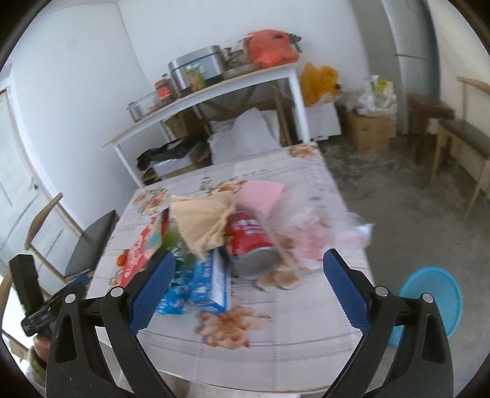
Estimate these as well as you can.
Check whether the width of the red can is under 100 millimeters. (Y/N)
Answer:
Y.
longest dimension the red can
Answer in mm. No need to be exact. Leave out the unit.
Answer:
107
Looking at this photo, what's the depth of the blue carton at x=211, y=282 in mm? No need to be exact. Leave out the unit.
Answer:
234
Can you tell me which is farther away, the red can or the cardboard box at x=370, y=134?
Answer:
cardboard box
